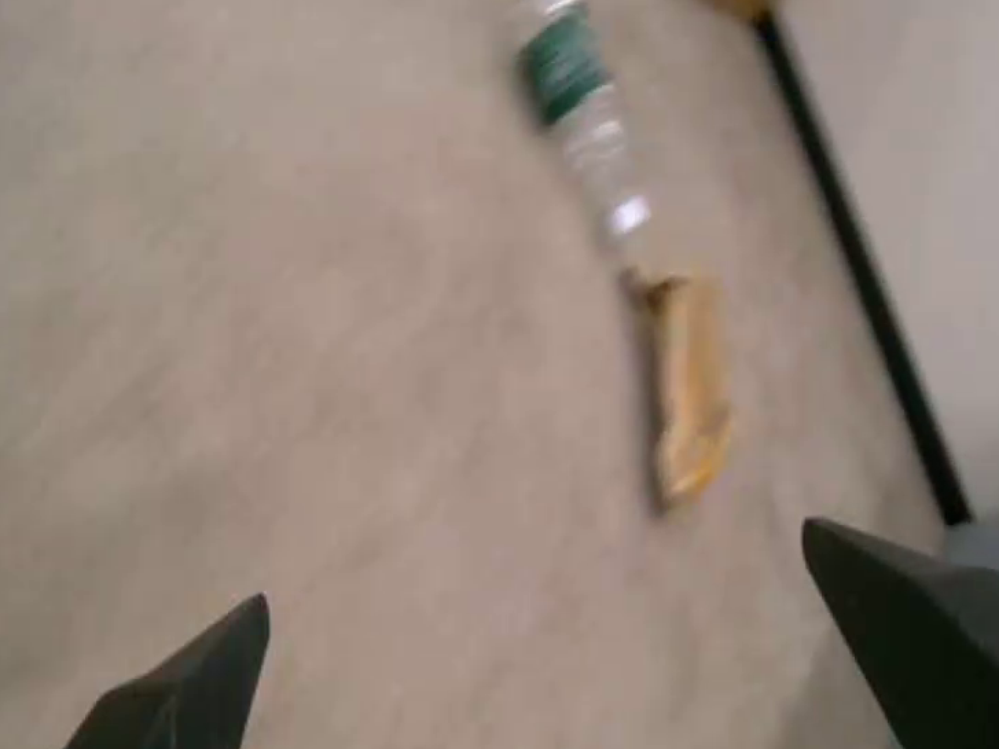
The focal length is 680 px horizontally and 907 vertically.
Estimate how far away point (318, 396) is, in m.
0.332
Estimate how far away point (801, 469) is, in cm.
79.8
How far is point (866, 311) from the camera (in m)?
1.269
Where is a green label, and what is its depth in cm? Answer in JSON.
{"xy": [562, 69], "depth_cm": 54.6}
